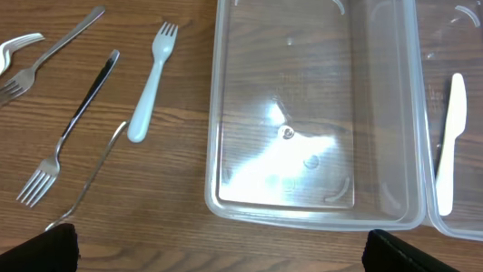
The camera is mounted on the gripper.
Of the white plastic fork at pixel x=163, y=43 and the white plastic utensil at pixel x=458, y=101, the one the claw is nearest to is the white plastic fork.
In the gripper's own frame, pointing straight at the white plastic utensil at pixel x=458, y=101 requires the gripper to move down.
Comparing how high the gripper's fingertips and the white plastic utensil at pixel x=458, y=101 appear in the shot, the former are lower.
